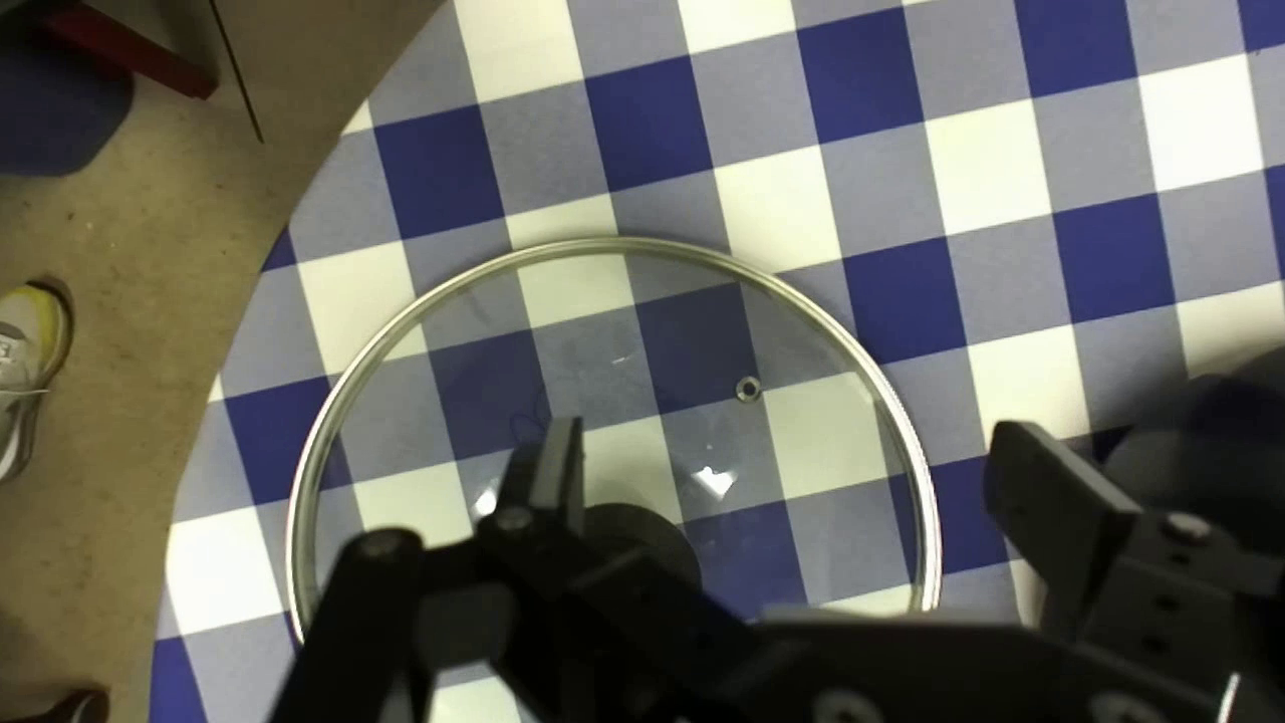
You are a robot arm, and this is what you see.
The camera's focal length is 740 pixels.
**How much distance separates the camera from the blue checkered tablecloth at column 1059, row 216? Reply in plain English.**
It's about 27.5 cm away.

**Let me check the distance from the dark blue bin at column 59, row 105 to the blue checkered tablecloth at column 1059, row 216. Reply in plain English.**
104.9 cm

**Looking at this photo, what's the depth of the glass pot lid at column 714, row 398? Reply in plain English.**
Estimated at 27.9 cm.

